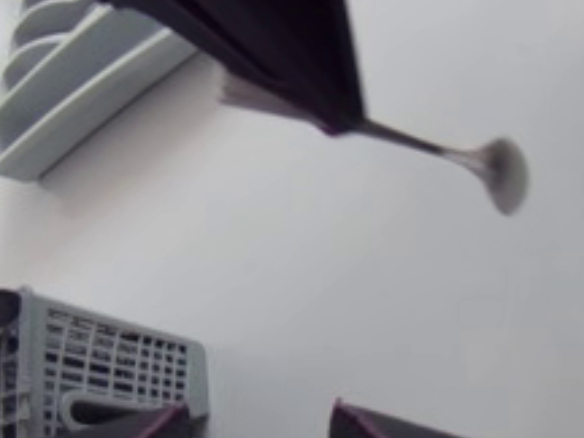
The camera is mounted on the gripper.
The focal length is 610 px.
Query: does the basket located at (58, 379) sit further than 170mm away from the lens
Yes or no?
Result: yes
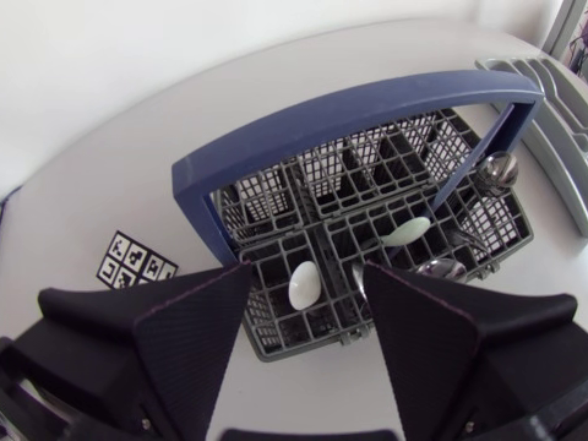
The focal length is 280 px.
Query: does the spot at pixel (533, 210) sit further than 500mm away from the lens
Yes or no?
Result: no
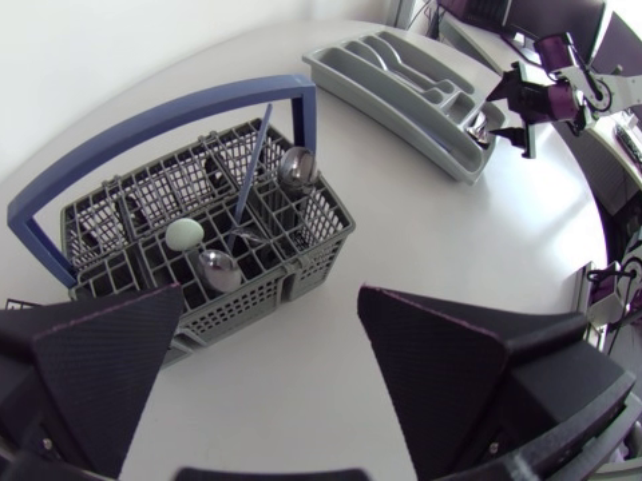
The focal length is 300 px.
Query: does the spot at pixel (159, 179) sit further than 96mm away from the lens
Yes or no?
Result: yes
